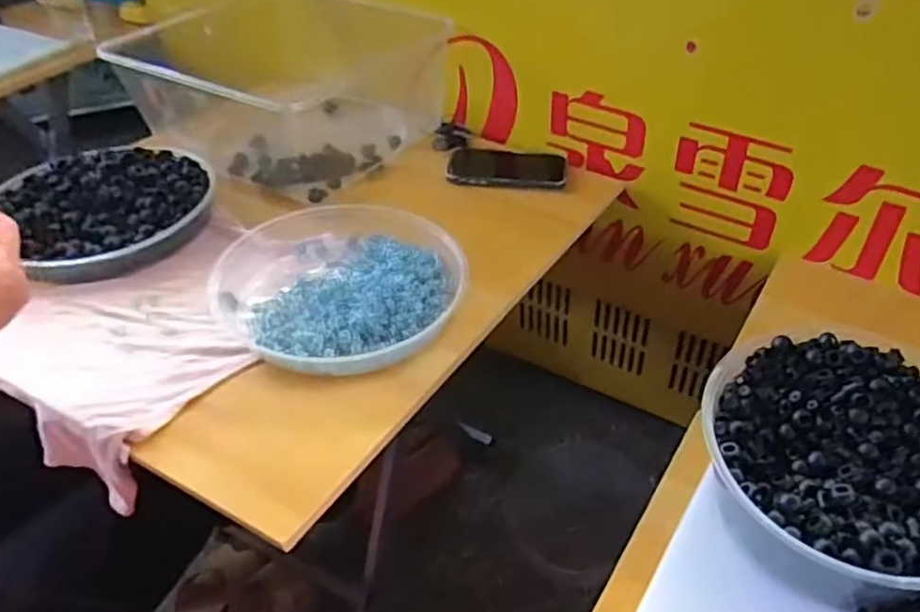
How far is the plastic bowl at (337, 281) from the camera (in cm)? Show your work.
Edge pixels: (207, 289), (465, 289)
Physical span ≈ 26.9 cm
Apparent span = 465 - 207 = 258 px
Focal length ≈ 670 px
Distance = focal length × physical span / apparent span = 670 × 26.9 / 258 = 69.9 cm
